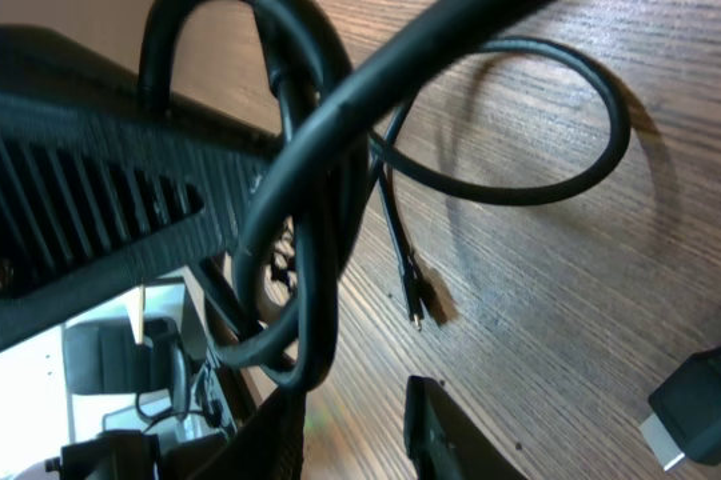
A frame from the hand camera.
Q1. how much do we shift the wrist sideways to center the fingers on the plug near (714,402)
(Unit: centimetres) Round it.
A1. 9 cm to the right, roughly.

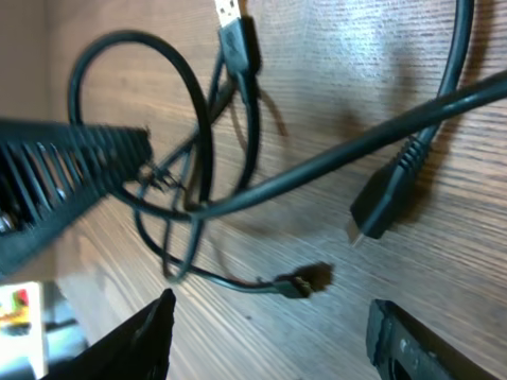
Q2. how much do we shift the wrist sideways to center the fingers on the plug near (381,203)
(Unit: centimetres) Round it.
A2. 4 cm to the right, roughly.

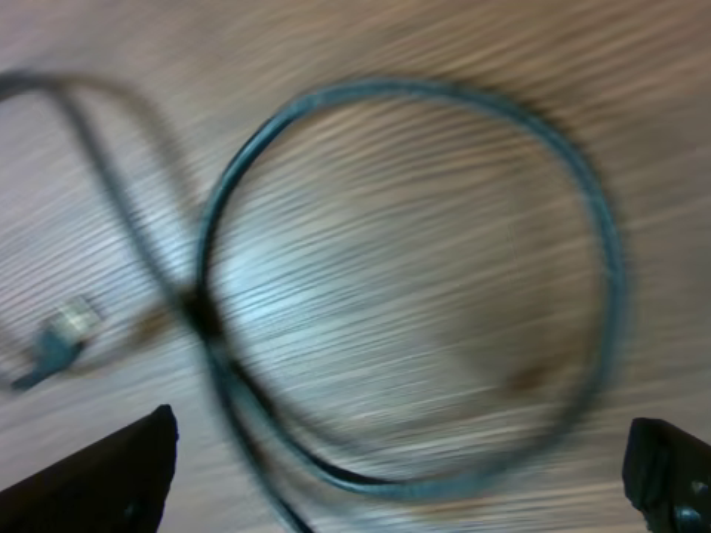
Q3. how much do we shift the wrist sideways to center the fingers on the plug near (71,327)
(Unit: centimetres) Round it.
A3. 14 cm to the left, roughly.

